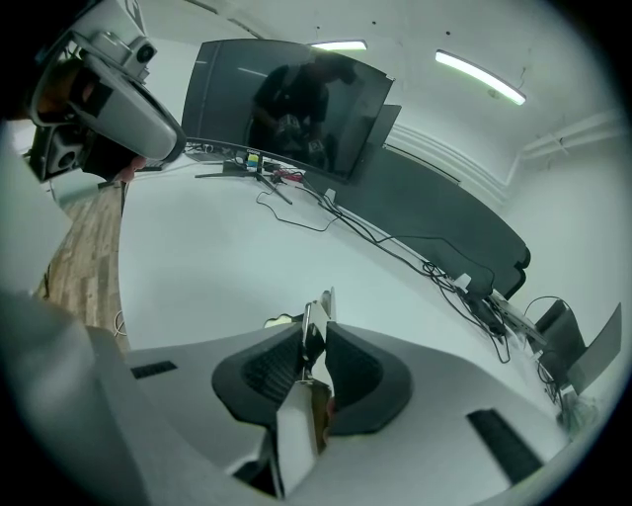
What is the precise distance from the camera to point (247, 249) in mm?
220

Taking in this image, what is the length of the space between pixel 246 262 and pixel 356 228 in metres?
0.337

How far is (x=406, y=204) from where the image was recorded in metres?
0.414

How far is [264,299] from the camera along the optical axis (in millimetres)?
164

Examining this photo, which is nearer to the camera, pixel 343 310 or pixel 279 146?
pixel 343 310

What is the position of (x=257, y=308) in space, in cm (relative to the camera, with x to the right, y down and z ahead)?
(-6.6, 6.5, 15.2)

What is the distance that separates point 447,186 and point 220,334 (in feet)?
1.893

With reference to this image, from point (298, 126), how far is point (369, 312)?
0.485 m

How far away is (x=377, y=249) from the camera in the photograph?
0.382 metres

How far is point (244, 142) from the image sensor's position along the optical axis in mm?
374

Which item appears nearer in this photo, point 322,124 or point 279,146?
point 322,124

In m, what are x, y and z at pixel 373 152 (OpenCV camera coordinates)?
(0.184, -0.317, 0.414)

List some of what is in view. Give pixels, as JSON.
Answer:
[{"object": "thin strip", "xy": [321, 307]}]

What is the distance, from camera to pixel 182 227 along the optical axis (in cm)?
20.2

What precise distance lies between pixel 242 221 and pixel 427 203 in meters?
0.497

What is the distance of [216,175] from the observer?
0.420 m

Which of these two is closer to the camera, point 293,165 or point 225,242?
point 225,242

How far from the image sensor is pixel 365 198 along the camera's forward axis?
482 mm
